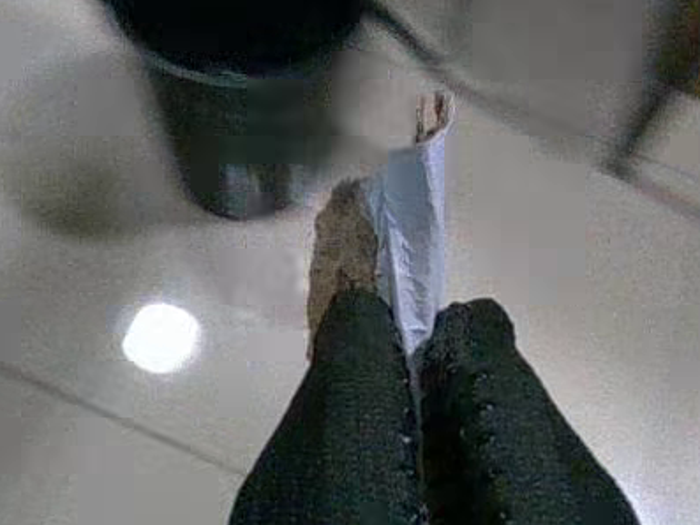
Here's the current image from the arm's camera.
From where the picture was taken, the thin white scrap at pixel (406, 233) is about 9.5 cm away.
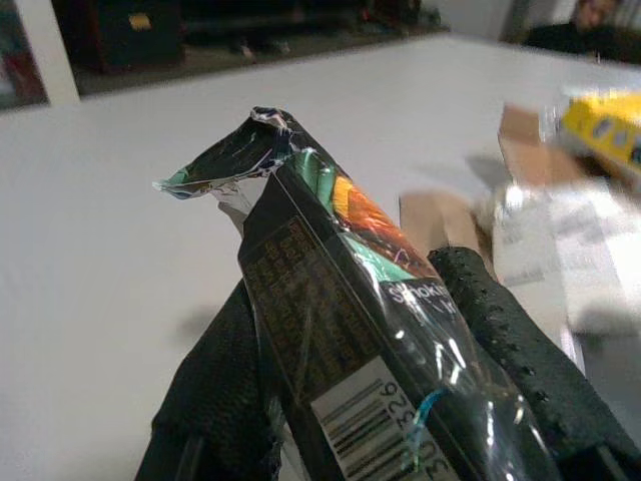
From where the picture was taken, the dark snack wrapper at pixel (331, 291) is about 5.9 cm away.
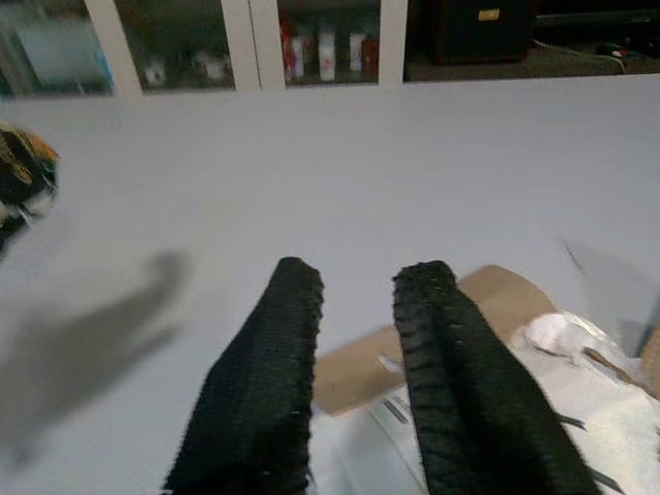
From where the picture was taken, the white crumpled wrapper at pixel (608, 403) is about 14.7 cm away.
